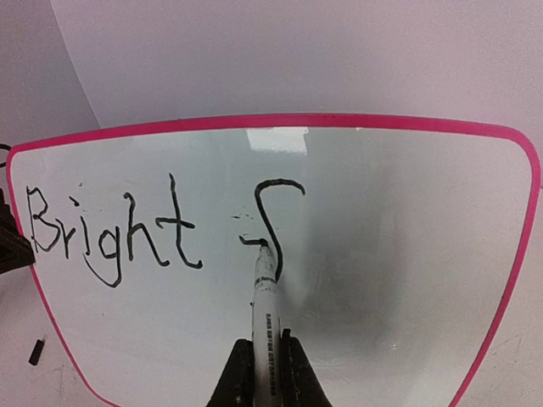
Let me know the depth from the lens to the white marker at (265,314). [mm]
That's 94 millimetres.

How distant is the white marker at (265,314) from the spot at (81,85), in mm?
Looks like 856 millimetres.

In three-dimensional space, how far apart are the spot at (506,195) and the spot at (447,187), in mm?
Somewhere around 33 millimetres.

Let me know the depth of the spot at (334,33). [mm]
That's 401 millimetres.

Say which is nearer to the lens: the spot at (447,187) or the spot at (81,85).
The spot at (447,187), by the look of it.

